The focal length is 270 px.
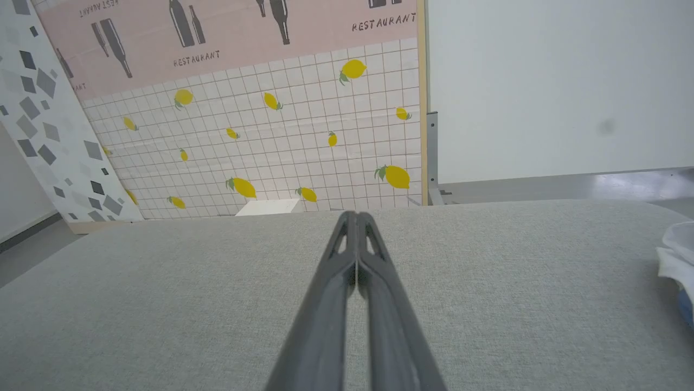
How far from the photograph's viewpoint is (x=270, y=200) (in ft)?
3.49

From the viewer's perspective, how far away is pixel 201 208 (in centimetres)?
114.8

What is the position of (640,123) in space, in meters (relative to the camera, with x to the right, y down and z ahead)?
(1.009, -0.240, 0.873)

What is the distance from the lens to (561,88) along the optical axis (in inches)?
34.35

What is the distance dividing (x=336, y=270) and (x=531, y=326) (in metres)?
0.22

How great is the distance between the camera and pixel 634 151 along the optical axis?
0.92 metres

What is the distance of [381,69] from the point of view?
0.78m

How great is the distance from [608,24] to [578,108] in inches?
10.10

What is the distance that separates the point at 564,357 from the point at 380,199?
79.5cm

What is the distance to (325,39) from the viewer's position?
772mm

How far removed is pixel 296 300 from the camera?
274mm

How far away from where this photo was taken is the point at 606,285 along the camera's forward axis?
0.776 feet

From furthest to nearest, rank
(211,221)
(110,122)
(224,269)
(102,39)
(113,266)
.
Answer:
1. (110,122)
2. (102,39)
3. (211,221)
4. (113,266)
5. (224,269)

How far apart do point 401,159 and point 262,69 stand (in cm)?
53.0

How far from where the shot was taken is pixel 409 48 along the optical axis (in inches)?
29.38

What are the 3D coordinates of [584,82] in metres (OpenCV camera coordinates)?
(0.782, -0.365, 0.853)

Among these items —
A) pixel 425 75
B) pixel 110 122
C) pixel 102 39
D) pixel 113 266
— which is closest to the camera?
pixel 113 266

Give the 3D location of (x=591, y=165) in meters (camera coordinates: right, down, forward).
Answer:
(0.909, -0.102, 0.966)

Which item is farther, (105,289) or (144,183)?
(144,183)

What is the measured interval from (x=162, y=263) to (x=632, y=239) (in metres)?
0.60

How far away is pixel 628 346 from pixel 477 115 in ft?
2.98

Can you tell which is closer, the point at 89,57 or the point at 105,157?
the point at 89,57

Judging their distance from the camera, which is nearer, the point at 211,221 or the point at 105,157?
the point at 211,221
